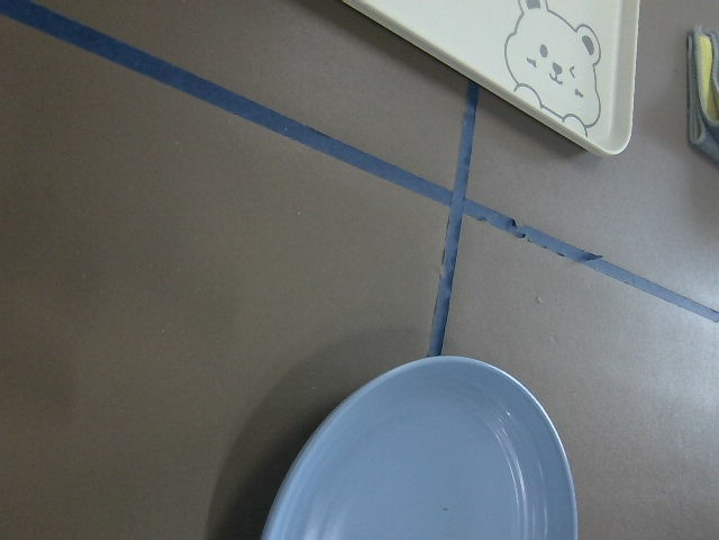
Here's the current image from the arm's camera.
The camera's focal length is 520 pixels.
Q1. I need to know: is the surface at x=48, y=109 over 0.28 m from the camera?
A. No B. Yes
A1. A. No

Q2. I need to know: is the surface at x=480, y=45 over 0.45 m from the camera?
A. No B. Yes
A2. A. No

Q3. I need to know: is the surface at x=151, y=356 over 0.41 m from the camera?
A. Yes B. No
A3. B. No

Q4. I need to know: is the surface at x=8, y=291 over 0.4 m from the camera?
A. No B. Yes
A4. A. No

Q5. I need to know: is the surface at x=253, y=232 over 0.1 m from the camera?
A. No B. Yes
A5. B. Yes

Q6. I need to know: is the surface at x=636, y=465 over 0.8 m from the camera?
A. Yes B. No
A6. B. No

